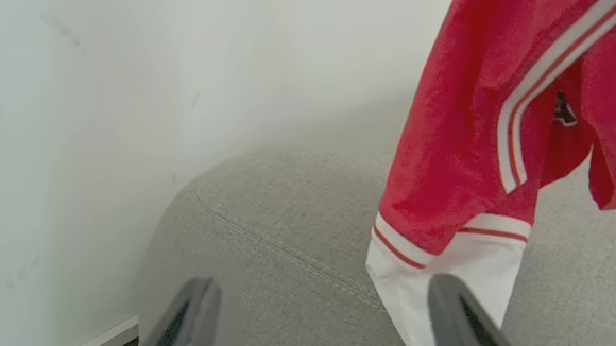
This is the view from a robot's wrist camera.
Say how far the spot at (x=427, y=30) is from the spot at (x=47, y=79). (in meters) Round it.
It's about 0.81 m.

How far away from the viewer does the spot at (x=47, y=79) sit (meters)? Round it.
It's about 0.47 m away.

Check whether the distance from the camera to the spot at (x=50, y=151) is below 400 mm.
nope

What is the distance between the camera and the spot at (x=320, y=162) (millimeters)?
Maybe 517 mm.

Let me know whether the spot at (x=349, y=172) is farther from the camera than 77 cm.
nope

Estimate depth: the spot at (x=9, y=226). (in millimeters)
484 mm, roughly.

